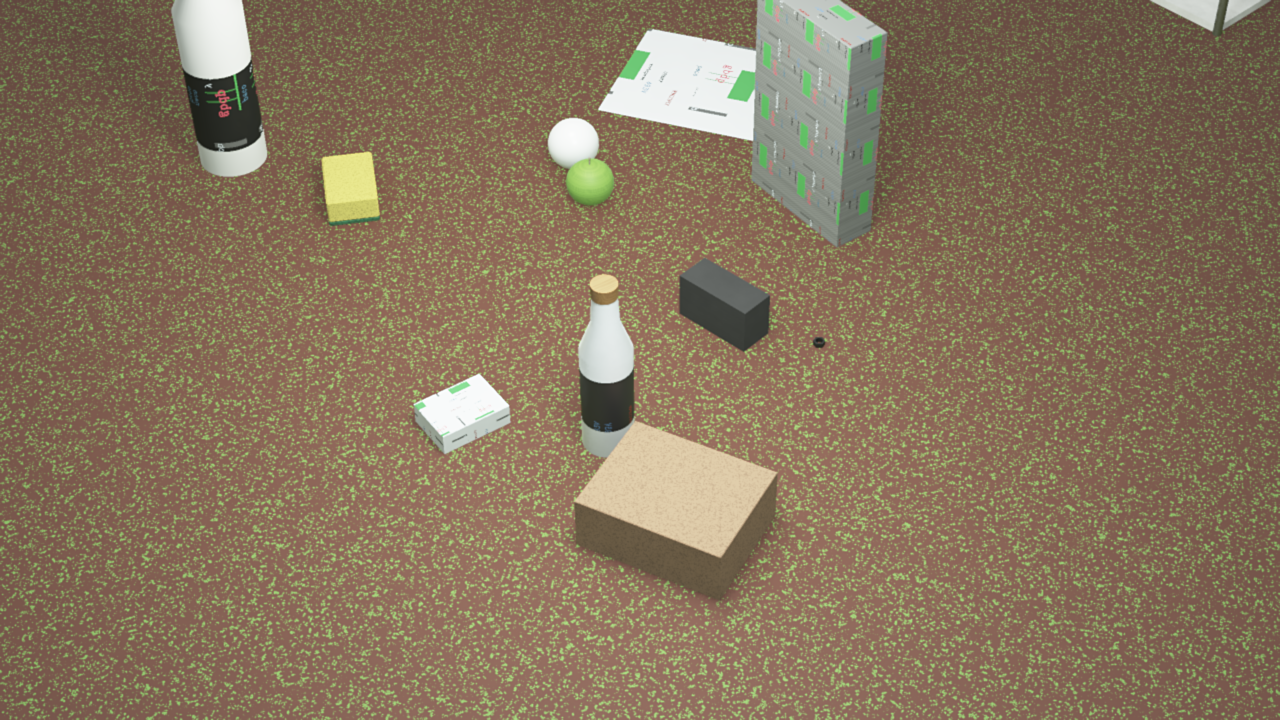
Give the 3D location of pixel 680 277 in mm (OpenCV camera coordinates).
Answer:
(48, -98, 2404)

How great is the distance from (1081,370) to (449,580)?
2.582ft

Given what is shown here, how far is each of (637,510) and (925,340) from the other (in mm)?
486

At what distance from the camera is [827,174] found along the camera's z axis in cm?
248.1

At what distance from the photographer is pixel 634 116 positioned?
2.744 metres

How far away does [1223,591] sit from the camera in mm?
2110

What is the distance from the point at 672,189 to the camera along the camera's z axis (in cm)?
262.5

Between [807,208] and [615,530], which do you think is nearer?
[615,530]

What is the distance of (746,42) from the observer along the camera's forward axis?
2875 millimetres

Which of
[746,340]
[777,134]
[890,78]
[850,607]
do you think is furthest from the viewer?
[890,78]

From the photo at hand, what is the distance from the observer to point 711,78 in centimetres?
280.9

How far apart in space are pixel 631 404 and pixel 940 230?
21.71 inches

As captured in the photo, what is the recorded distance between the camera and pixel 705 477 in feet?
7.039

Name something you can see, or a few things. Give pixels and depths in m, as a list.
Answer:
- sponge [350, 189]: 2.570 m
- block [724, 304]: 2.370 m

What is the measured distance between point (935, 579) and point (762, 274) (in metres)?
0.526

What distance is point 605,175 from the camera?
2.570 metres

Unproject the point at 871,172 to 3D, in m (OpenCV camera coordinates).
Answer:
(0.286, -0.232, 2.489)

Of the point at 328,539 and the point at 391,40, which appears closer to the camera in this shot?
the point at 328,539
